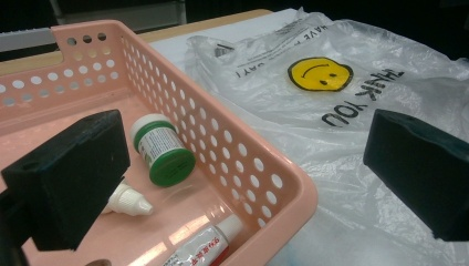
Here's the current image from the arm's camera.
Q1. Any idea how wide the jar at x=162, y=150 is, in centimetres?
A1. 3.4 cm

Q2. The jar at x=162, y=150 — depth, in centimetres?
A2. 19.0 cm

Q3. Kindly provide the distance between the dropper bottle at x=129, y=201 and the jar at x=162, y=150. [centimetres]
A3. 4.4 cm

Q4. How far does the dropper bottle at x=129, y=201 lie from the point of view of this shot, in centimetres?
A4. 17.2 cm

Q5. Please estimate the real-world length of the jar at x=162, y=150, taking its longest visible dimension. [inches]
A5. 2.7 in

